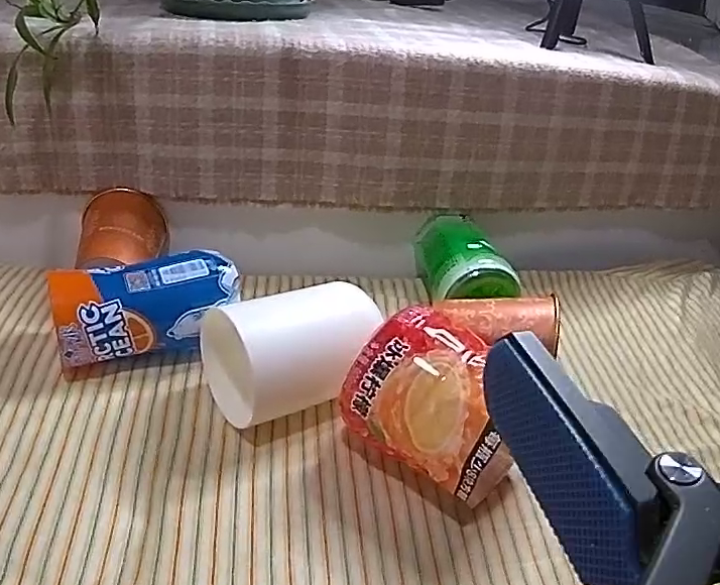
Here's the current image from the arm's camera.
3D distance between the blue-orange can @ <142, 312> and point <210, 353>: 50 mm.
the checked-cloth sill @ <281, 115> to the red-orange snack tub @ <423, 407> depth separation: 138 mm.
closest between point <210, 353> and the orange can @ <120, 226>: Point <210, 353>.
nearest pick (point <491, 218>, the striped cloth @ <120, 539>): The striped cloth @ <120, 539>.
the green can @ <463, 261> camera distance: 452 mm.
true distance the striped cloth @ <120, 539> to the green can @ <463, 261>: 295 mm.
point <552, 57>/the blue-orange can @ <142, 312> farther from lens: Point <552, 57>.
the white cup @ <288, 349> depth: 339 mm.
